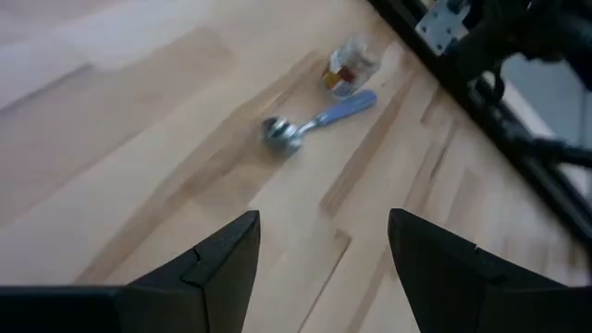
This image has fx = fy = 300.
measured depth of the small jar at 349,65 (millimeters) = 269
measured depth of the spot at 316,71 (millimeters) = 305
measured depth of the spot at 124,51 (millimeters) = 216
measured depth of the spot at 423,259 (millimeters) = 83
